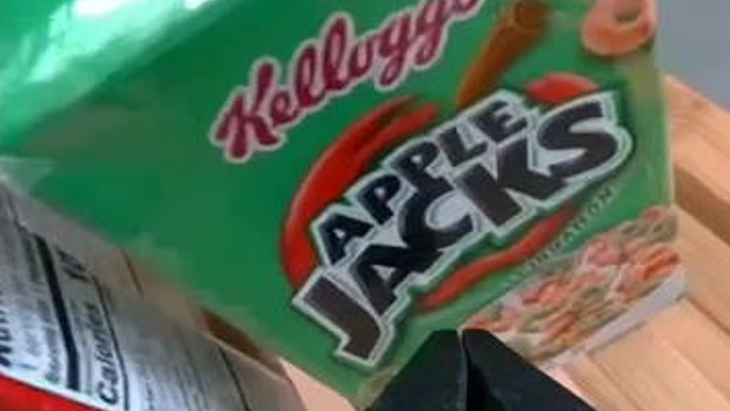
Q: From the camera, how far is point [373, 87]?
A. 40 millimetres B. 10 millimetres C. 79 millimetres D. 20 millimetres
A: C.
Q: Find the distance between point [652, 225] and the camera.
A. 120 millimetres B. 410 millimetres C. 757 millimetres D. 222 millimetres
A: A.
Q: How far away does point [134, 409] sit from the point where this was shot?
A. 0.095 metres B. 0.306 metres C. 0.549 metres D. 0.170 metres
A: A.
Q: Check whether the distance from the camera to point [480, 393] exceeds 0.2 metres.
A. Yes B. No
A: B.
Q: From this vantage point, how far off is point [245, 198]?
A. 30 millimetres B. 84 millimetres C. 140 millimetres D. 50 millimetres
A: B.
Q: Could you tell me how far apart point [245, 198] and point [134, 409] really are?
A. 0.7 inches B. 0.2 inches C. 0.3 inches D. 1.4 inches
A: D.
